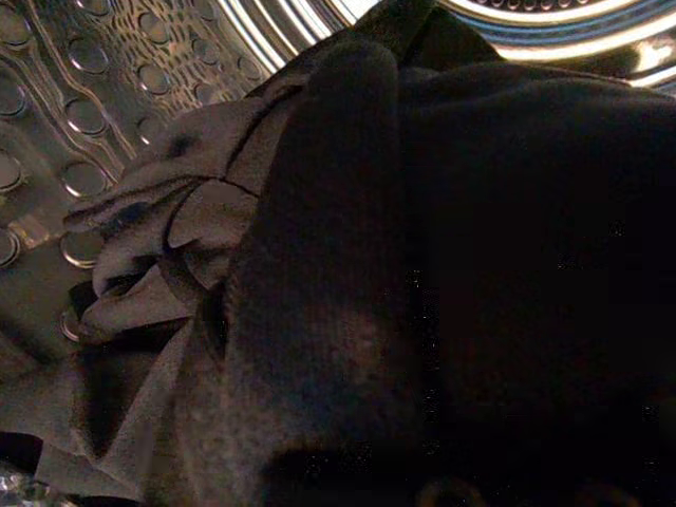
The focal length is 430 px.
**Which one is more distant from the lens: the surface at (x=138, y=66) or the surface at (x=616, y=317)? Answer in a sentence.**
Ranking the surface at (x=138, y=66) and the surface at (x=616, y=317) by depth, the farther comes out as the surface at (x=138, y=66).

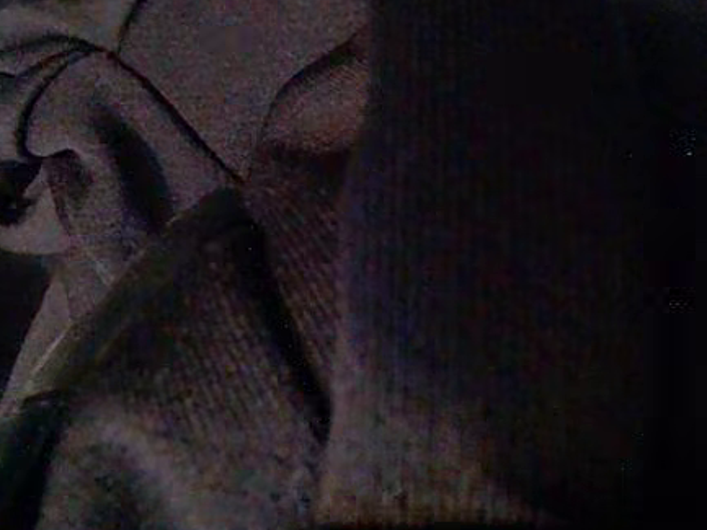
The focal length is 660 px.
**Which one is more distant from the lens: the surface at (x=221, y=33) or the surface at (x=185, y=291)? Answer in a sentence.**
Ranking the surface at (x=221, y=33) and the surface at (x=185, y=291) by depth, the farther comes out as the surface at (x=221, y=33).

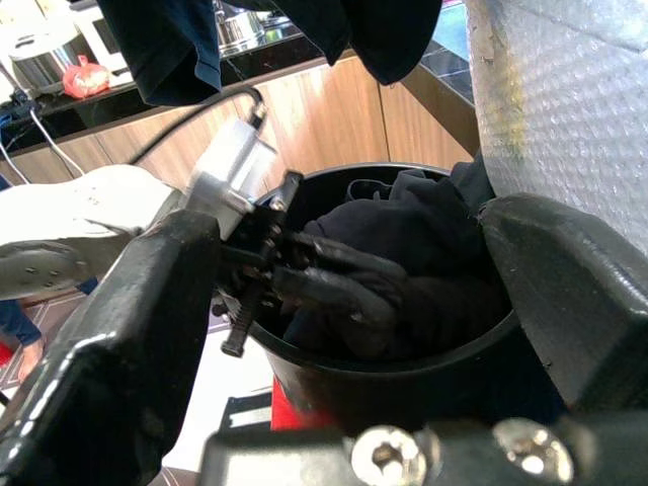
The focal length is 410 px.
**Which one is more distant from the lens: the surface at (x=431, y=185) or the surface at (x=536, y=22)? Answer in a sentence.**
Ranking the surface at (x=431, y=185) and the surface at (x=536, y=22) by depth, the farther comes out as the surface at (x=431, y=185).

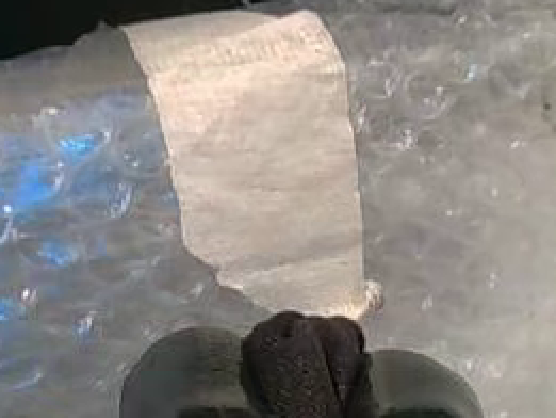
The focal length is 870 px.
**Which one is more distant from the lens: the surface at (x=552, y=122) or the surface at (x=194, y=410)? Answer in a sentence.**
Ranking the surface at (x=552, y=122) and the surface at (x=194, y=410) by depth, the farther comes out as the surface at (x=552, y=122).

